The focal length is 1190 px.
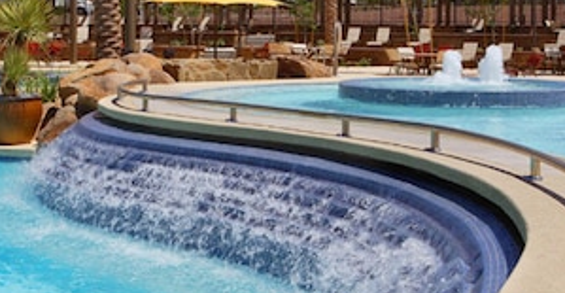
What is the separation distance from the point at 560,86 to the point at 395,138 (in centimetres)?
1032

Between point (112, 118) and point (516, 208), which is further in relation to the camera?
point (112, 118)

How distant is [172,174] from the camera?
1067cm

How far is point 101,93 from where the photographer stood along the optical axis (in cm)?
1472

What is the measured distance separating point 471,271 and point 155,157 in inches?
205

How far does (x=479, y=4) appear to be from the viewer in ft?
236

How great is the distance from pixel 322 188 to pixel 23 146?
6592 millimetres

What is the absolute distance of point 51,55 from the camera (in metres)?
35.6

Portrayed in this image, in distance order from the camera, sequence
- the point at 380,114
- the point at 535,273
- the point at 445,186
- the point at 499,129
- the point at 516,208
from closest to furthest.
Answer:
the point at 535,273 → the point at 516,208 → the point at 445,186 → the point at 499,129 → the point at 380,114

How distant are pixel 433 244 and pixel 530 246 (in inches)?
76.1

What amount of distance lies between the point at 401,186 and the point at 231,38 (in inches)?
1382

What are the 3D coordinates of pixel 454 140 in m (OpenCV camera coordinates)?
(1.23, -0.04, 8.53)

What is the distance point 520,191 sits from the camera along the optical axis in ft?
22.1

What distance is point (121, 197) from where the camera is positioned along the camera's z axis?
10.9 meters

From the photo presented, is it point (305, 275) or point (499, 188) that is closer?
point (499, 188)

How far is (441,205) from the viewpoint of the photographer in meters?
7.56

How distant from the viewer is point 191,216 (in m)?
10.0

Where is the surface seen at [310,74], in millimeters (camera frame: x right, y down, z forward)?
(559, -1420, 23537)

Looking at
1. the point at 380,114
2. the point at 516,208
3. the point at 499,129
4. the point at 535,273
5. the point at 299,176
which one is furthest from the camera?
the point at 380,114

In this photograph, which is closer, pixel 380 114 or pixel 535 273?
pixel 535 273

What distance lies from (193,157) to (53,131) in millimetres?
4167

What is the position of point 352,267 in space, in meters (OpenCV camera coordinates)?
(0.47, 0.82, 8.03)

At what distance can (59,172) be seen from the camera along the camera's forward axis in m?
12.3
